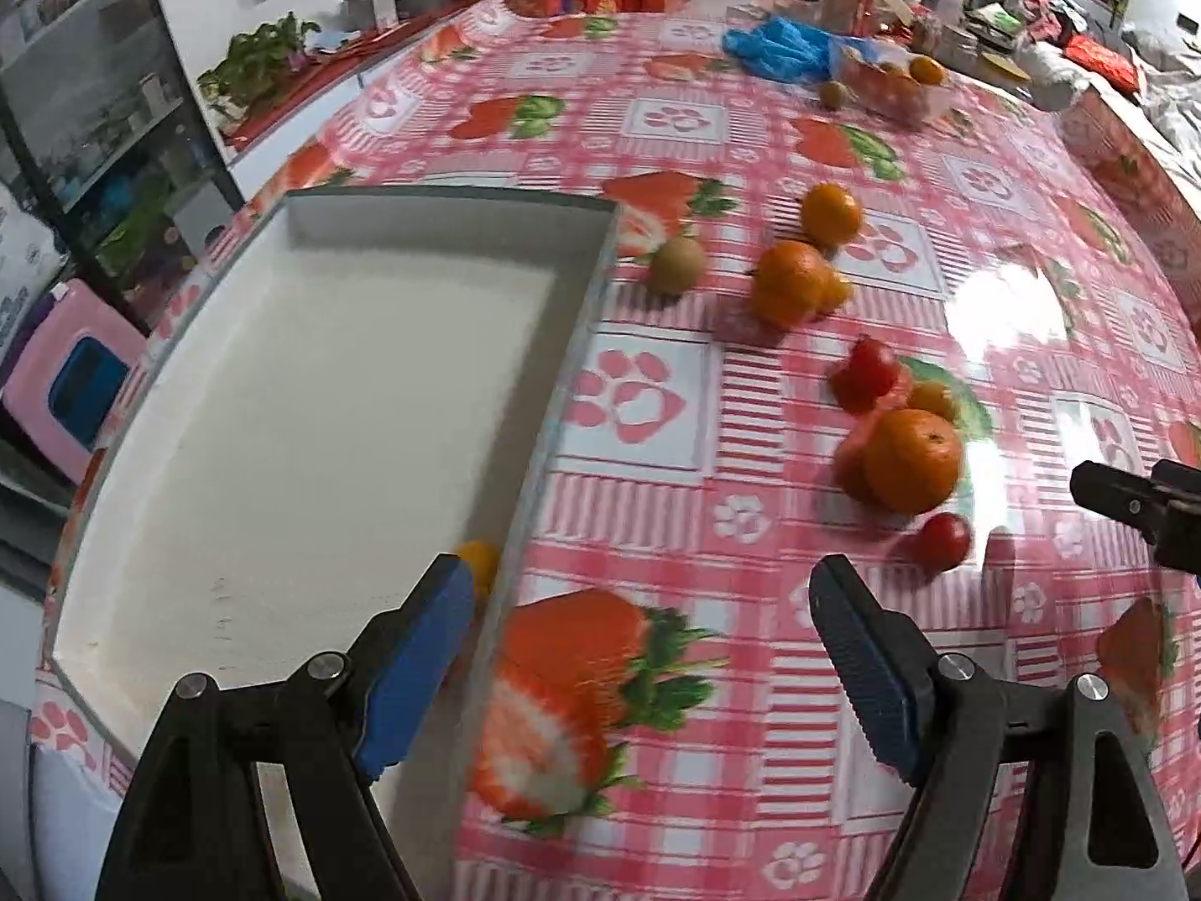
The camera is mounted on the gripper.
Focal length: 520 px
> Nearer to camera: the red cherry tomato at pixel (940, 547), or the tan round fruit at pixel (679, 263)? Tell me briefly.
The red cherry tomato sits closer.
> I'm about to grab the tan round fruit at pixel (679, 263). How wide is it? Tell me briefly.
About 2.9 centimeters across.
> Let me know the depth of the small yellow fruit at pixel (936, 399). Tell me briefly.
It's roughly 18.5 centimeters from the lens.
